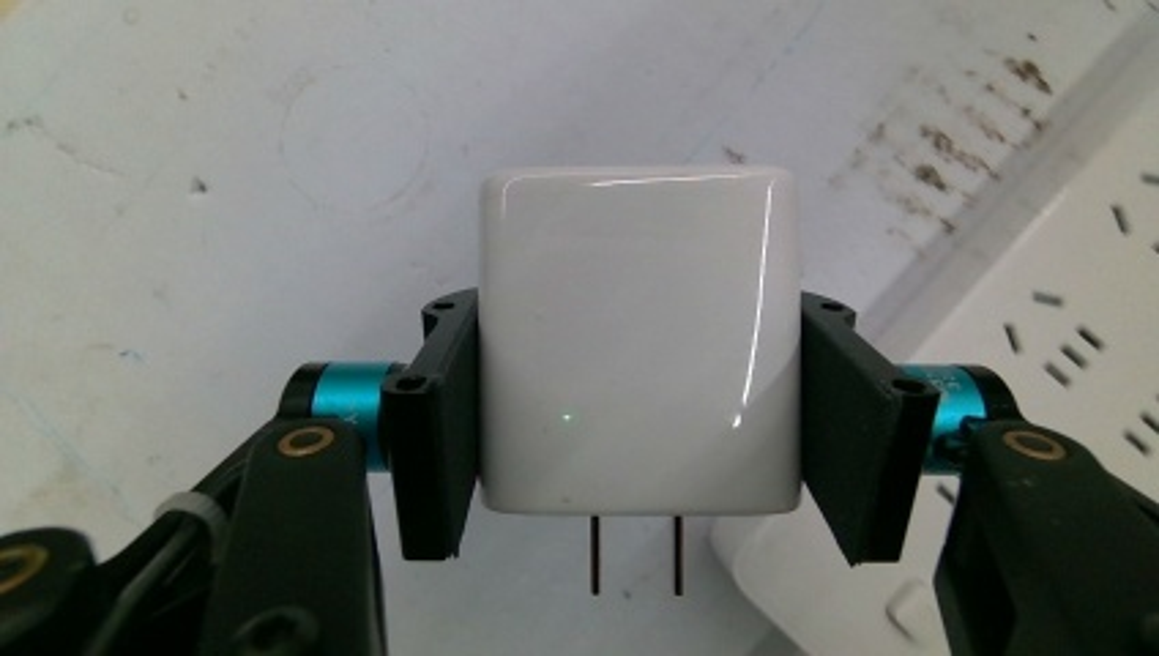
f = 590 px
Query: Do you know how wide the white plastic charger block is?
Options: 9.9 cm | 6.9 cm | 4.8 cm
Result: 4.8 cm
Query: Estimate how far the white power strip @ x=1051, y=321 lies from the white plastic charger block @ x=641, y=280 in the physical scene.
Options: 27.3 cm | 12.9 cm | 57.8 cm
Result: 12.9 cm
